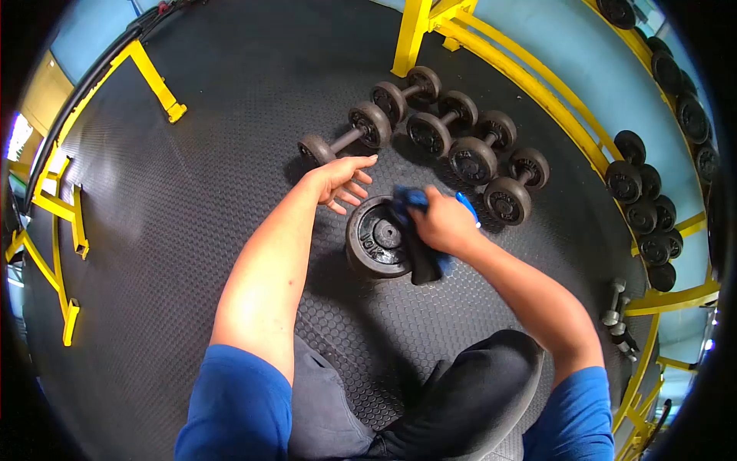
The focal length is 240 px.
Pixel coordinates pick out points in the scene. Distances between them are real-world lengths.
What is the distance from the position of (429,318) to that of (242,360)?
1.680 ft

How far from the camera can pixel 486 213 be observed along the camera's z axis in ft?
2.13

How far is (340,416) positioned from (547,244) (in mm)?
806

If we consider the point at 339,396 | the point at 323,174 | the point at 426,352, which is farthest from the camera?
the point at 426,352

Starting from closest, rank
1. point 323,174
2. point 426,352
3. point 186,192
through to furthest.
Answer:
1. point 323,174
2. point 426,352
3. point 186,192

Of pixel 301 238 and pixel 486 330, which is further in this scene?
pixel 486 330

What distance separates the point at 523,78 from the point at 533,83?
0.118 ft

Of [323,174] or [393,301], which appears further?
[393,301]

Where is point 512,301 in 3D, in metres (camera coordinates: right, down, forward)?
(0.185, 0.099, 0.250)

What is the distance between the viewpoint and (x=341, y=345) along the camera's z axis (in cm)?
52.9

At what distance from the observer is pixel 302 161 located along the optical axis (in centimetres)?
66.1

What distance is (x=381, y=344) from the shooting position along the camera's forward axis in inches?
21.11

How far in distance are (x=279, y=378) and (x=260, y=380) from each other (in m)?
0.02

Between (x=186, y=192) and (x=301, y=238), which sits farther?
(x=186, y=192)

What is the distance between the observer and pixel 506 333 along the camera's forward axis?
26.7 centimetres

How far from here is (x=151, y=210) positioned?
0.57 m

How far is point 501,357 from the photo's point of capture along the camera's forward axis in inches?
9.37

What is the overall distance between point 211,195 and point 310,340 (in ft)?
1.67

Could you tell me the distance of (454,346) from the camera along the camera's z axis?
1.800ft

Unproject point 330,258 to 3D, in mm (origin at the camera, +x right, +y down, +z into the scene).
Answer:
(-91, 86, 591)

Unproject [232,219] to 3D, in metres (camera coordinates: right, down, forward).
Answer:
(-0.383, -0.013, 0.597)

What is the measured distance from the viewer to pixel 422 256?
38.0 centimetres

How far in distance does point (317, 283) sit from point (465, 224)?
1.296 feet
